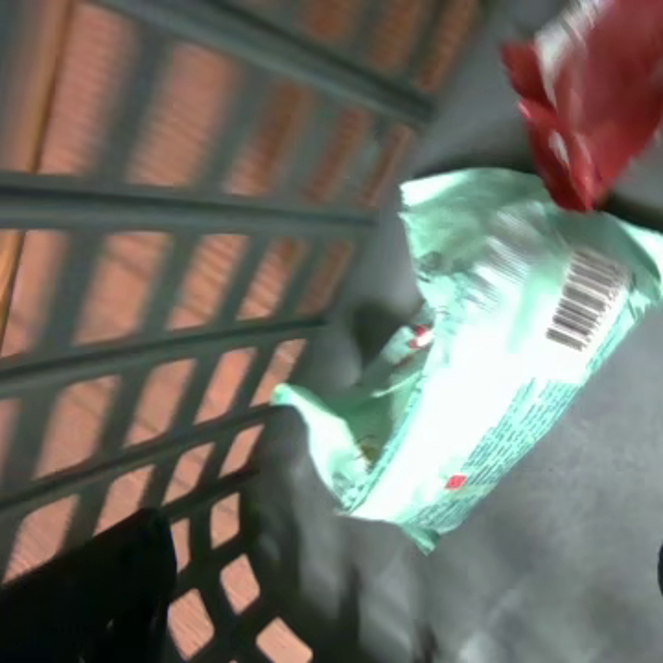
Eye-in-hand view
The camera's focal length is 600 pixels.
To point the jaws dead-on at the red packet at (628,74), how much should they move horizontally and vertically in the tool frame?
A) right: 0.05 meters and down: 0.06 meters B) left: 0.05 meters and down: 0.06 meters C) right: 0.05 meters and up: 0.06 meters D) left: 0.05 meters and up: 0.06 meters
C
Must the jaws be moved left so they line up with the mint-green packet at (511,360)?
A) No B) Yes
A
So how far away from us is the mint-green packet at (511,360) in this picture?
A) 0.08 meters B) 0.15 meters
B
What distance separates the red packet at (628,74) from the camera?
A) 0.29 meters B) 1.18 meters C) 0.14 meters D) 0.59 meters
C
